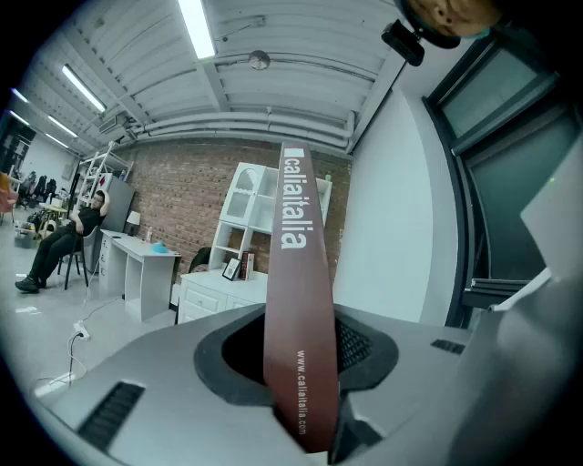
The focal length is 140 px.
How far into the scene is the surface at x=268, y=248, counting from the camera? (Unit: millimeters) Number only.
1553
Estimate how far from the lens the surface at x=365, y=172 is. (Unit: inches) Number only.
51.0
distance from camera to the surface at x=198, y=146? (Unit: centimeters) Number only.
172.7
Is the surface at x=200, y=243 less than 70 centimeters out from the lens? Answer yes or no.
no
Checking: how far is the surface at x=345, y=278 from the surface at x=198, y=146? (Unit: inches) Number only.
109.7
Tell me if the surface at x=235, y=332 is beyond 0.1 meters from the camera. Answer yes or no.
no
